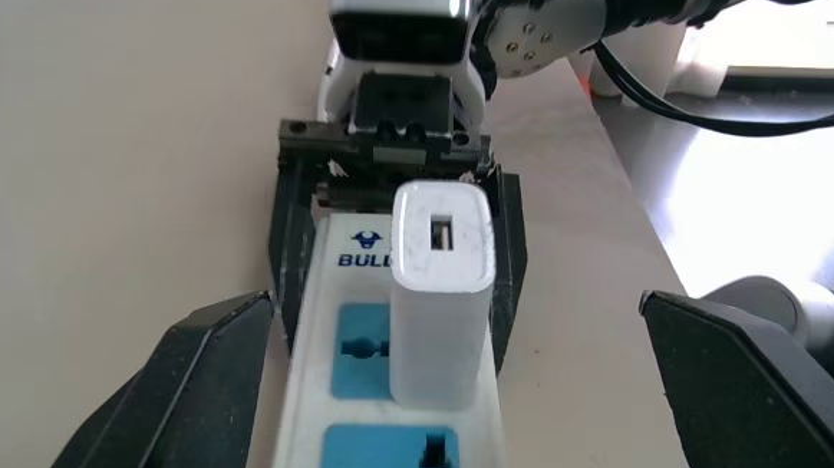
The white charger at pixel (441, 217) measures 2.1 cm across.
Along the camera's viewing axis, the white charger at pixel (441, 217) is 13.1 cm out.
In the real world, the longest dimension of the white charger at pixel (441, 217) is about 5.6 cm.
